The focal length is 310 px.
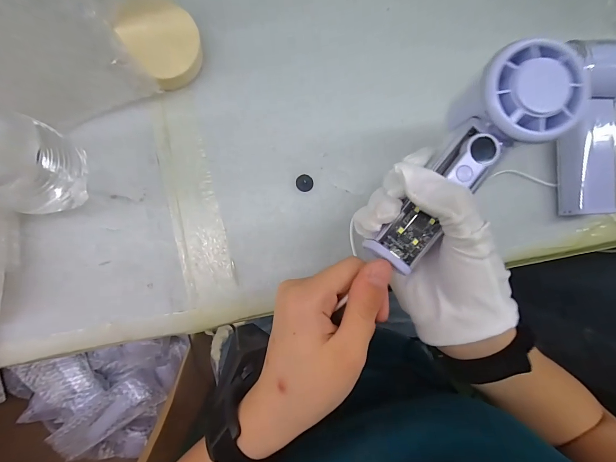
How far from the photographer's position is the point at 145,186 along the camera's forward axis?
0.849ft

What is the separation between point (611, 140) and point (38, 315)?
49.4 cm

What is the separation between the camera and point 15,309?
0.23 meters

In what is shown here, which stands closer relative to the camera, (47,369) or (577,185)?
(577,185)

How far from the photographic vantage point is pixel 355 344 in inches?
6.50

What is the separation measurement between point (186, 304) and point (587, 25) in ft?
1.67

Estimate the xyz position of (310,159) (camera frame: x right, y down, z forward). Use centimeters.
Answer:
(0.3, -6.4, 27.5)

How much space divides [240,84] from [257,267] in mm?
163

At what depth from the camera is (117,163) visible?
0.26 metres

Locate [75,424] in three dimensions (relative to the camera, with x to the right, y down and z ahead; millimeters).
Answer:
(-458, 381, 607)

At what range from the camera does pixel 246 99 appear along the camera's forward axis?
27.5 centimetres

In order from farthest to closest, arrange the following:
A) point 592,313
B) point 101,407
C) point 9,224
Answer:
point 101,407 → point 592,313 → point 9,224

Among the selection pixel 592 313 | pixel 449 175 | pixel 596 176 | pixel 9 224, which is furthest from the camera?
pixel 592 313

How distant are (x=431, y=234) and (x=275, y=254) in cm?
13.2

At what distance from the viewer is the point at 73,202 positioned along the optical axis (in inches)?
9.71

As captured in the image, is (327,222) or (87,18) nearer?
(87,18)

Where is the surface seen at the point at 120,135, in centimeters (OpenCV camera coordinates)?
(-15.6, -7.9, 25.6)

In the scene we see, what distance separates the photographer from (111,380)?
2.283 ft

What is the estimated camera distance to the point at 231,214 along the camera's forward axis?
0.864 ft

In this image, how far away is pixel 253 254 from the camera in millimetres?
264

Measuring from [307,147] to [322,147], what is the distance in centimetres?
1.3

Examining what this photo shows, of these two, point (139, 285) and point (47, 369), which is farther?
point (47, 369)

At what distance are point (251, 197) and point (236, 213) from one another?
0.02 m
